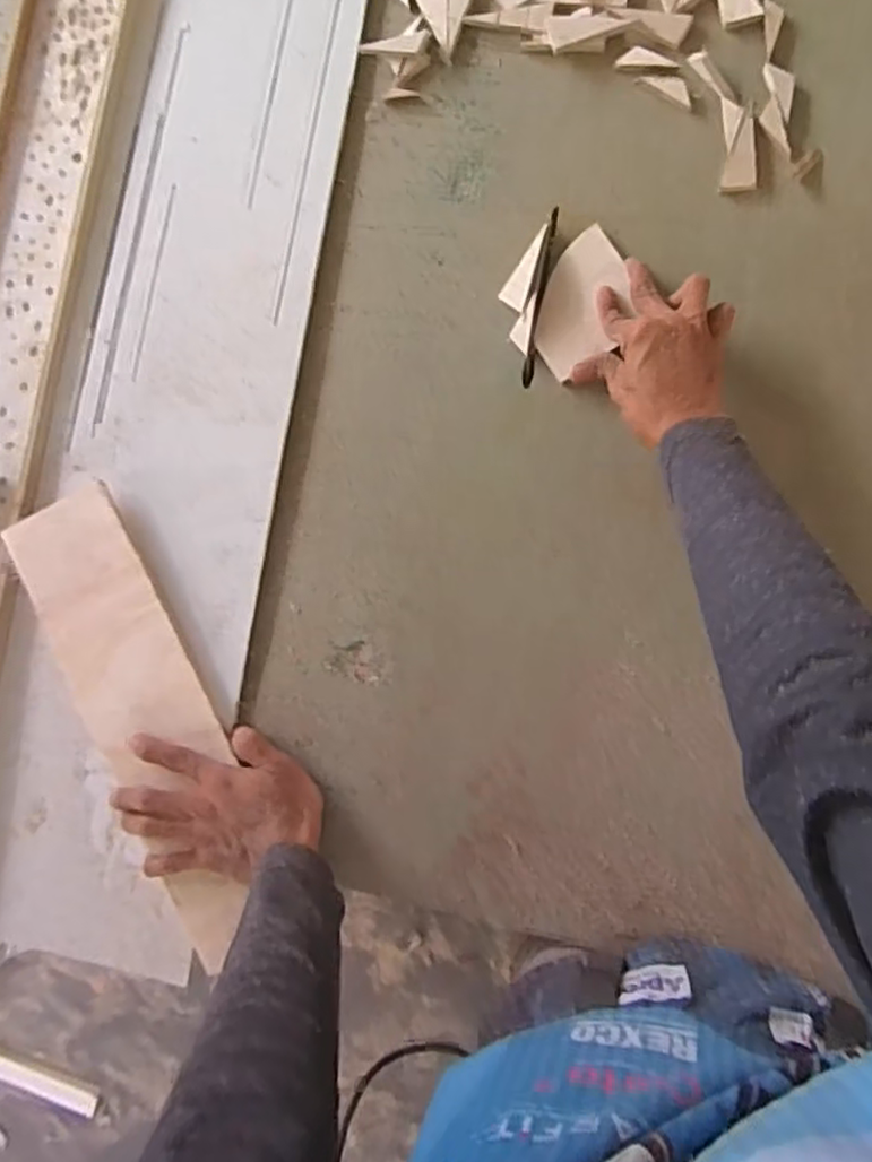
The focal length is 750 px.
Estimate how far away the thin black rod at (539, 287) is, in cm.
64.1
